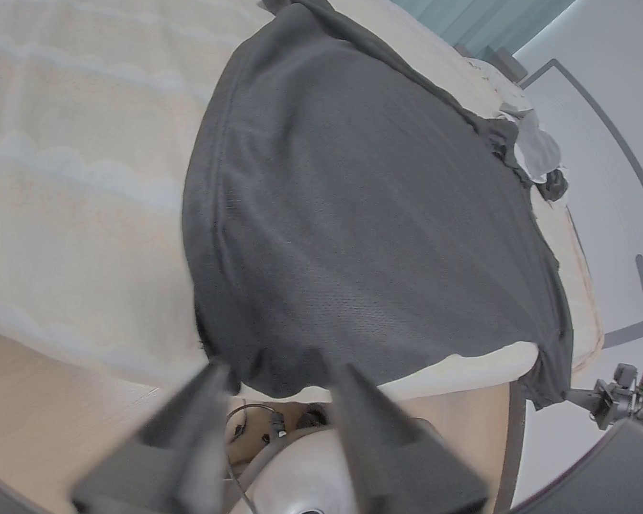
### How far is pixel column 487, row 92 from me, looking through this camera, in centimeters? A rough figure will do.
83 cm.

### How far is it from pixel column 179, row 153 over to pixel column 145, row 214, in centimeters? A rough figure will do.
4 cm or so.

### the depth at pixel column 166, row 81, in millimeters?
It's roughly 109 mm from the lens.

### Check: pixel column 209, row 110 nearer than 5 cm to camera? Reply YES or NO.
NO

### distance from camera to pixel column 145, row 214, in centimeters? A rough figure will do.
Approximately 9 cm.

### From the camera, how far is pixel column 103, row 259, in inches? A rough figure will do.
Its depth is about 3 in.

